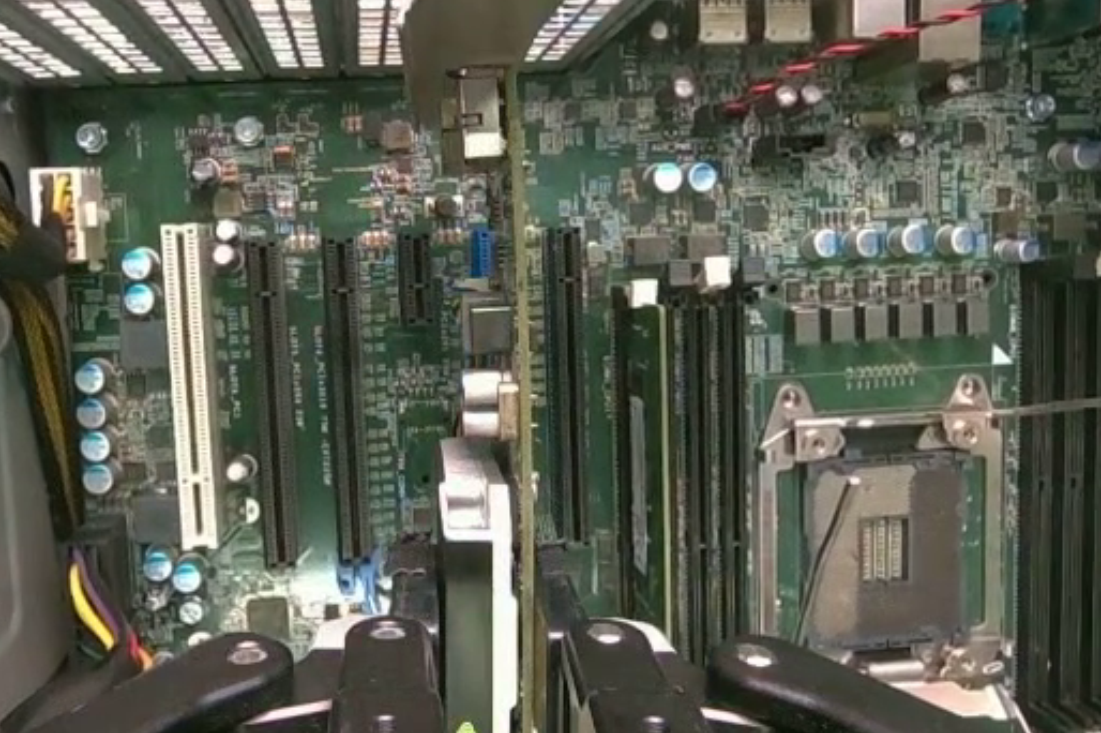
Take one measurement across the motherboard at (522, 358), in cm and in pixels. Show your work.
Actual size ≈ 28.4 cm
Endpoints: (76, 358), (1061, 358)
Size in pixels = 1061 - 76 = 985 px
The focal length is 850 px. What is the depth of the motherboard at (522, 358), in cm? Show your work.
Distance = focal length · actual size / size in pixels = 850 · 28.4 / 985 = 24.5 cm
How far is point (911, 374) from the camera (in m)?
0.246
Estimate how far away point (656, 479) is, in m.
0.238
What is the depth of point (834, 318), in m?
0.236
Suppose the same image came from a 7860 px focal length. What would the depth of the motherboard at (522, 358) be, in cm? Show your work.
Distance = focal length · actual size / size in pixels = 7860 · 28.4 / 985 = 226.6 cm
